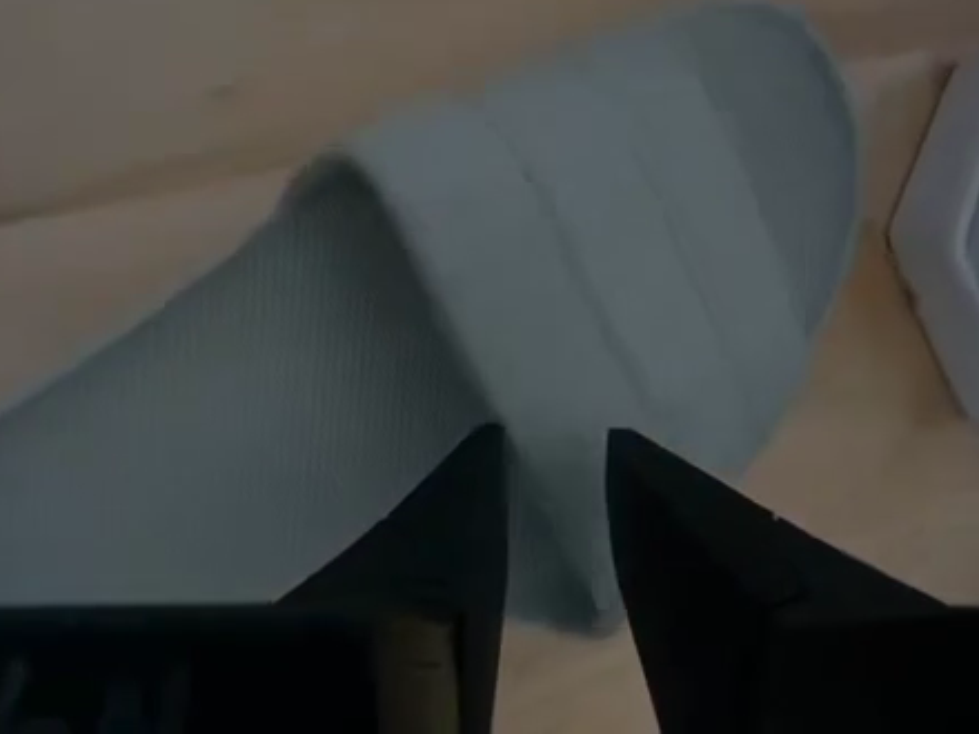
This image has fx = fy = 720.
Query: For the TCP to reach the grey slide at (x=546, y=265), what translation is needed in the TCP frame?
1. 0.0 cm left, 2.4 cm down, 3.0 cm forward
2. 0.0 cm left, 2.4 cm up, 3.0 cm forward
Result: 2.
